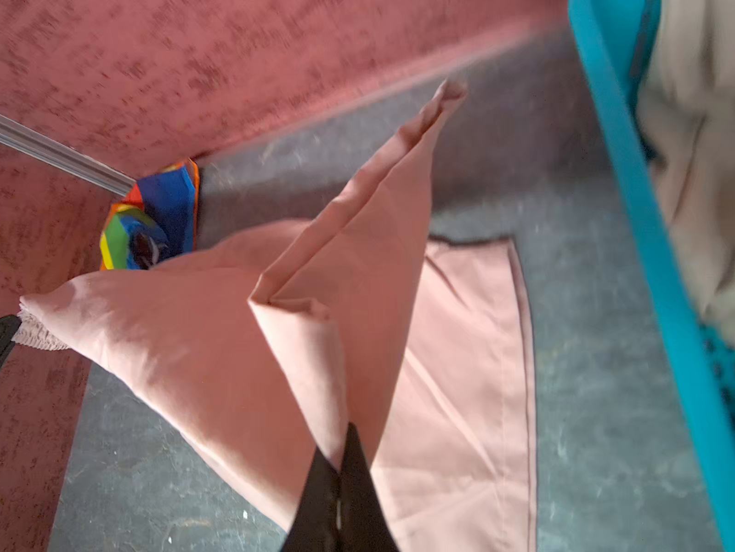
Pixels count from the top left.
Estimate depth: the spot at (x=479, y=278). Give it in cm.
31.1cm

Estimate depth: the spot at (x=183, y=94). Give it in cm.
44.3cm

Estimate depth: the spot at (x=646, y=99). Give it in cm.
25.4cm

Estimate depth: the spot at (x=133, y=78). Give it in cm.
41.3cm

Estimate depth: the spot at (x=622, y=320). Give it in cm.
26.4cm

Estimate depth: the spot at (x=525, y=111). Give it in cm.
33.0cm

